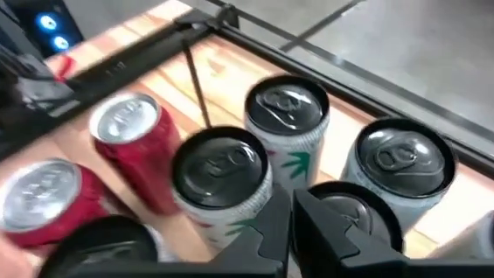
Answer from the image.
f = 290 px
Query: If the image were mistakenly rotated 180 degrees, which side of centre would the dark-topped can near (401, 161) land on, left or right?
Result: left
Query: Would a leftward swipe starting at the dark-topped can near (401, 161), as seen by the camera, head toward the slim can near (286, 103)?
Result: yes
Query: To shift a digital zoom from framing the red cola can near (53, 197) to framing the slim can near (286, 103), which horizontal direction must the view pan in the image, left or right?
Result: right
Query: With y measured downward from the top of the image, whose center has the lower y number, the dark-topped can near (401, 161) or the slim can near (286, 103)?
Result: the slim can
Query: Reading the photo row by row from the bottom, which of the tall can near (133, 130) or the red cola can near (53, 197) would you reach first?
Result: the red cola can
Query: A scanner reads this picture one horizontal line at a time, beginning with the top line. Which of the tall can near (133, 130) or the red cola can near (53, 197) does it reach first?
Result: the tall can
